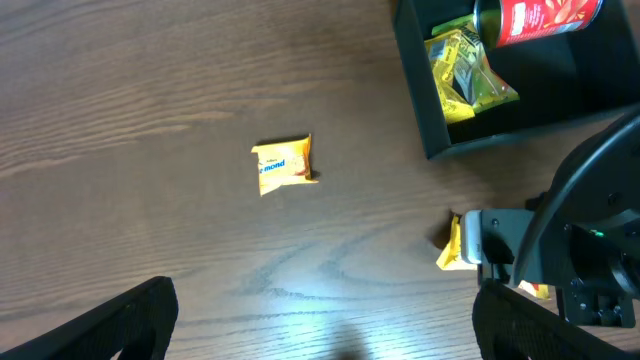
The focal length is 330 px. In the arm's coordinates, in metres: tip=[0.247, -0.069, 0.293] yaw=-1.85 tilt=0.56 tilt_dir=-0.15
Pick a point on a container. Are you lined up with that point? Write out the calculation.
Container: at (570, 70)
Where the gripper would land: (341, 231)
Gap right in the picture: about 0.272 m
Gap up in the picture: about 0.194 m
Picture right, in the arm's axes = (cos(yaw), sin(yaw)) = (cos(-1.85), sin(-1.85)) = (-0.276, -0.961)
Picture up, in the arm's axes = (-sin(yaw), cos(yaw)) = (0.961, -0.276)
Move = gap right * picture right + gap up * picture up = 0.272 * (-0.276, -0.961) + 0.194 * (0.961, -0.276) = (0.111, -0.315) m
Goal = tip + move = (0.247, -0.069) + (0.111, -0.315) = (0.358, -0.384) m
Distance to move = sqrt(0.111^2 + (-0.315)^2) = 0.334 m
Lined up (within 0.02 m)? 0.334 >= 0.02, so no
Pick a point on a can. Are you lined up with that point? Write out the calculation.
Can: at (512, 21)
Where the gripper would land: (341, 231)
Gap right in the picture: about 0.178 m
Gap up in the picture: about 0.222 m
Picture right, in the arm's axes = (cos(yaw), sin(yaw)) = (cos(-1.85), sin(-1.85)) = (-0.276, -0.961)
Picture up, in the arm's axes = (-sin(yaw), cos(yaw)) = (0.961, -0.276)
Move = gap right * picture right + gap up * picture up = 0.178 * (-0.276, -0.961) + 0.222 * (0.961, -0.276) = (0.164, -0.232) m
Goal = tip + move = (0.247, -0.069) + (0.164, -0.232) = (0.411, -0.301) m
Distance to move = sqrt(0.164^2 + (-0.232)^2) = 0.284 m
Lined up (within 0.02 m)? 0.284 >= 0.02, so no
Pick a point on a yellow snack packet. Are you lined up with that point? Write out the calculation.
Yellow snack packet: at (283, 156)
Where the gripper would land: (341, 231)
Gap right in the picture: about -0.068 m
Gap up in the picture: about 0.088 m
Picture right, in the arm's axes = (cos(yaw), sin(yaw)) = (cos(-1.85), sin(-1.85)) = (-0.276, -0.961)
Picture up, in the arm's axes = (-sin(yaw), cos(yaw)) = (0.961, -0.276)
Move = gap right * picture right + gap up * picture up = -0.068 * (-0.276, -0.961) + 0.088 * (0.961, -0.276) = (0.103, 0.041) m
Goal = tip + move = (0.247, -0.069) + (0.103, 0.041) = (0.350, -0.028) m
Distance to move = sqrt(0.103^2 + 0.041^2) = 0.111 m
Lined up (within 0.02 m)? 0.111 >= 0.02, so no
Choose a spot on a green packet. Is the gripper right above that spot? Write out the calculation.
Green packet: at (487, 93)
Where the gripper would land: (341, 231)
Gap right in the picture: about 0.162 m
Gap up in the picture: about 0.157 m
Picture right, in the arm's axes = (cos(yaw), sin(yaw)) = (cos(-1.85), sin(-1.85)) = (-0.276, -0.961)
Picture up, in the arm's axes = (-sin(yaw), cos(yaw)) = (0.961, -0.276)
Move = gap right * picture right + gap up * picture up = 0.162 * (-0.276, -0.961) + 0.157 * (0.961, -0.276) = (0.106, -0.199) m
Goal = tip + move = (0.247, -0.069) + (0.106, -0.199) = (0.353, -0.268) m
Distance to move = sqrt(0.106^2 + (-0.199)^2) = 0.225 m
Lined up (within 0.02 m)? 0.225 >= 0.02, so no
